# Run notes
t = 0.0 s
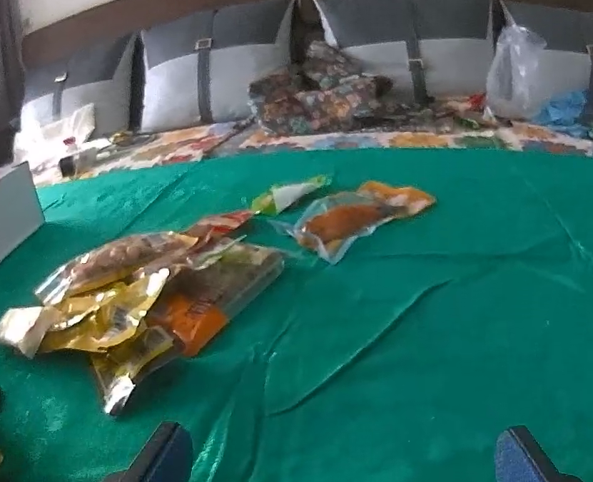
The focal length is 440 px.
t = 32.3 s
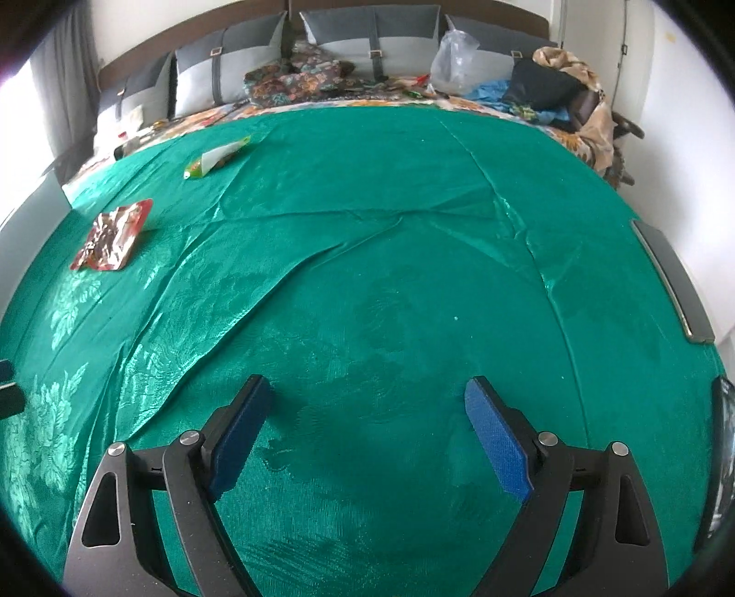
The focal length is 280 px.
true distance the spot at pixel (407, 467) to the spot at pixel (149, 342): 153 millimeters
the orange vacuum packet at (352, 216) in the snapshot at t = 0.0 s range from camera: 411 millimeters
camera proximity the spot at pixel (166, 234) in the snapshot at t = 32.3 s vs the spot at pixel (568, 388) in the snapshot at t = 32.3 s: The spot at pixel (568, 388) in the snapshot at t = 32.3 s
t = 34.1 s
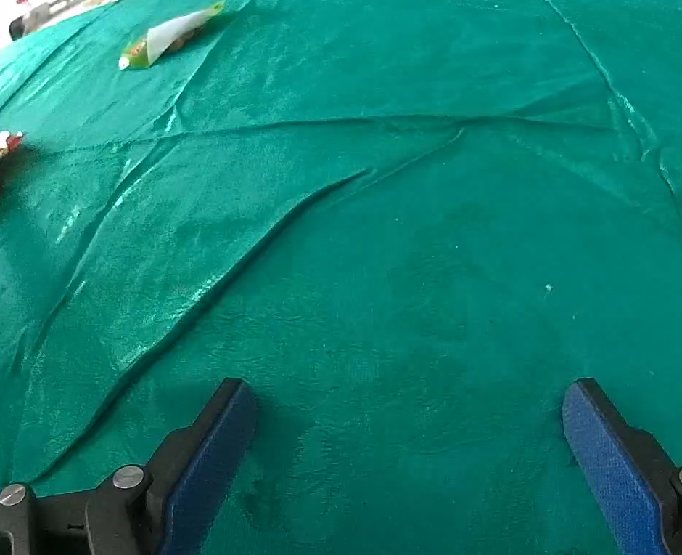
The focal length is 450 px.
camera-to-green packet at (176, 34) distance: 274 millimeters
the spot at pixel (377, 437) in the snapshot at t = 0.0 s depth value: 202 millimeters
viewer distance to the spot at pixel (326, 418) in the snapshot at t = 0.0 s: 218 millimeters
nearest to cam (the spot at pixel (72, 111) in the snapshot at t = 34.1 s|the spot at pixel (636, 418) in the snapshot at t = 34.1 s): The spot at pixel (636, 418) in the snapshot at t = 34.1 s
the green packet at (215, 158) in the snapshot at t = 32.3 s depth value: 258 millimeters
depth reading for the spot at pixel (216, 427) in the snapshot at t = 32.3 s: 74 millimeters
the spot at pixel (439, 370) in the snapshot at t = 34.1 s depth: 121 millimeters
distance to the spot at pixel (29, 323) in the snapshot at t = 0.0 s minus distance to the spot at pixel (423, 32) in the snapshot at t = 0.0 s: -973 millimeters
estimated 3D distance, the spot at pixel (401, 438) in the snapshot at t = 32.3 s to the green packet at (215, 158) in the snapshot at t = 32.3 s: 323 millimeters
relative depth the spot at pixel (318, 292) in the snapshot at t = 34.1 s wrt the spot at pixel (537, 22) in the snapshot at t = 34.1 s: -109 millimeters
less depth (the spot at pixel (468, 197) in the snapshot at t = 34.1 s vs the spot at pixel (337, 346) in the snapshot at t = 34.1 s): The spot at pixel (337, 346) in the snapshot at t = 34.1 s
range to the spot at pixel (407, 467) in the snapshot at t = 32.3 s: 97 millimeters
